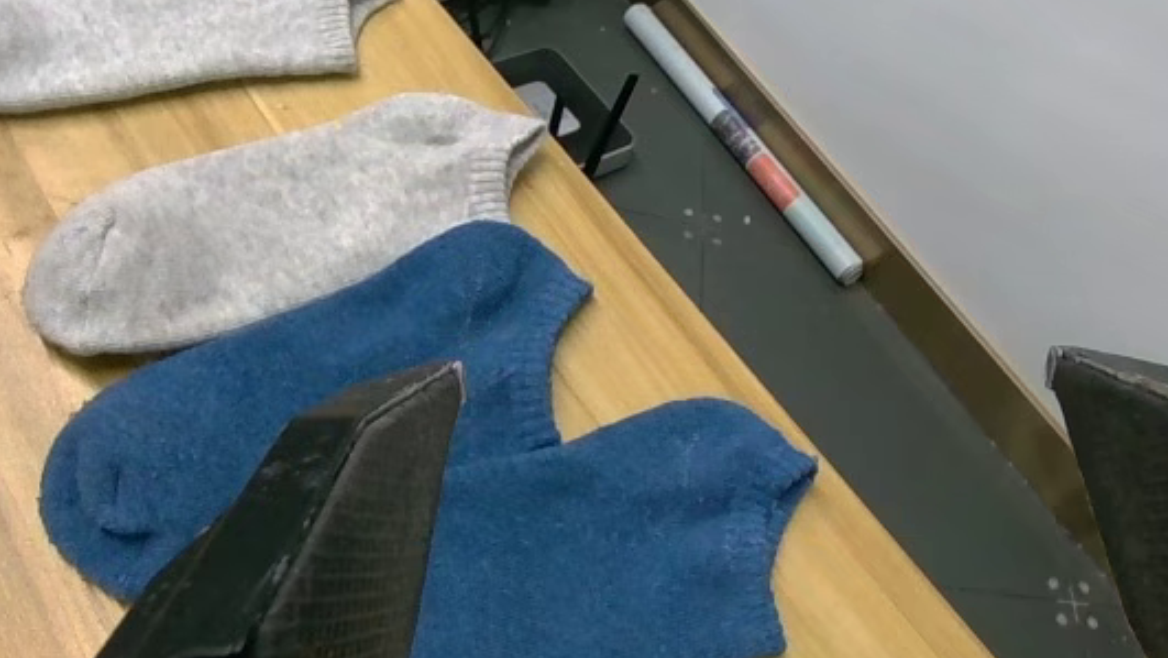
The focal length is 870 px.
- Tap the light grey sock seen at (194,249) on its right side, camera view. Does the light grey sock seen at (194,249) end up farther or closer, relative to the blue sock seen at (601,568)?
- farther
- Using screen coordinates where y increases downward, is the dy needed to move a cursor from the light grey sock seen at (194,249) to the blue sock seen at (601,568) negative or positive?
- positive
- A person stands across from the camera looking straight at it. To that person, is the light grey sock seen at (194,249) on the right or left side of the blue sock seen at (601,568)?
- right
